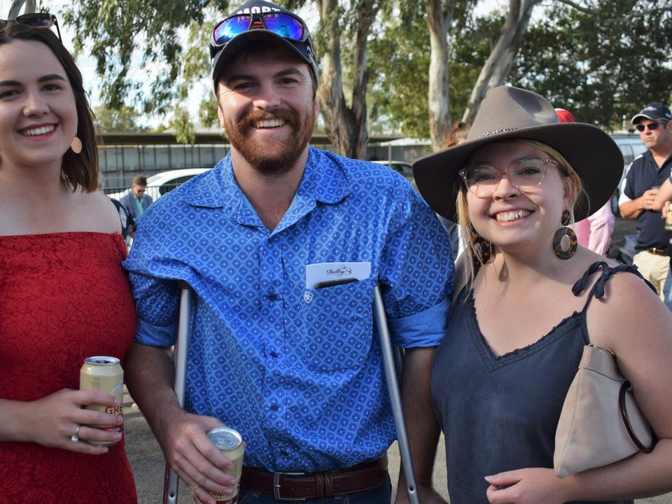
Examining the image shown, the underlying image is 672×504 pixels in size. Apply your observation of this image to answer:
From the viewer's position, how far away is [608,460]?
196 cm

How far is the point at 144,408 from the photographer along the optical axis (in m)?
2.44

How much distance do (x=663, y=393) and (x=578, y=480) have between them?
33cm

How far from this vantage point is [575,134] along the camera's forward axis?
7.28 feet

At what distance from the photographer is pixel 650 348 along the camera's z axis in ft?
6.43

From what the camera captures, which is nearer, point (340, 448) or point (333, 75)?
point (340, 448)

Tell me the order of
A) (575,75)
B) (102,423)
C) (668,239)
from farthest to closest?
(575,75)
(668,239)
(102,423)

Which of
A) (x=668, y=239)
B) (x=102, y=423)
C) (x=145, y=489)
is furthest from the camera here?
(x=668, y=239)

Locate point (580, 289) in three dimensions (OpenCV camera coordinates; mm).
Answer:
(700, 108, 2101)

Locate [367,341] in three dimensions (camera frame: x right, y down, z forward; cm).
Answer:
(10, 30, 237)

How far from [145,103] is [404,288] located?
15.3 metres

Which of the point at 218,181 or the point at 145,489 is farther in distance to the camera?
the point at 145,489

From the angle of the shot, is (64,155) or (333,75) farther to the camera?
(333,75)

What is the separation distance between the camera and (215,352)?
2.36 m

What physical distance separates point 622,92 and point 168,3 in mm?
24330

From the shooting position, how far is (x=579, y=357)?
6.66 ft

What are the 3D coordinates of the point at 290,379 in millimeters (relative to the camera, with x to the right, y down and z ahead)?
(-145, 404, 2257)

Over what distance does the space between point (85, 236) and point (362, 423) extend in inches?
46.2

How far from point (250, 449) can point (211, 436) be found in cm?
33

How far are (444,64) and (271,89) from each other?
1817cm

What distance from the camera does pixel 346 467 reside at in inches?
92.7

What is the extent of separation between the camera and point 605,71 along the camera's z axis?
30.6m

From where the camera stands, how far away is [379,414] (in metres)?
2.42
